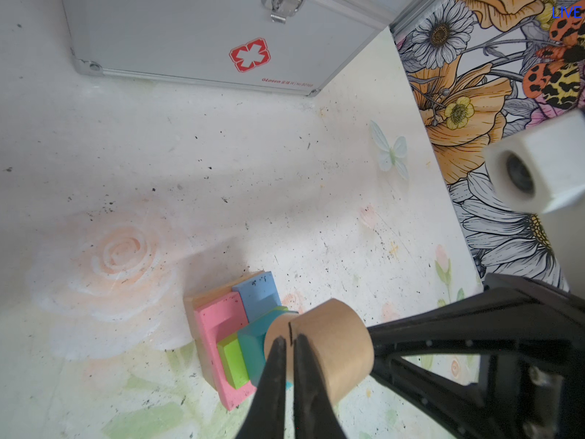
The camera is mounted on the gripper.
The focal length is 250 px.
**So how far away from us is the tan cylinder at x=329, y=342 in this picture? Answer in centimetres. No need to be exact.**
~10 centimetres

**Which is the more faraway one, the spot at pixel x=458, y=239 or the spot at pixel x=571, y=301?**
The spot at pixel x=458, y=239

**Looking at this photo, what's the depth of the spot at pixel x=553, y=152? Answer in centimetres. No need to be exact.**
~9 centimetres

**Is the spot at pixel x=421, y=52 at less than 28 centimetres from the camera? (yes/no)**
No

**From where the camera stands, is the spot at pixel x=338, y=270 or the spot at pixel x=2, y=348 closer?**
The spot at pixel x=2, y=348

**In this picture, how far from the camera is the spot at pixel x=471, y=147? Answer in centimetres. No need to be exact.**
~55 centimetres

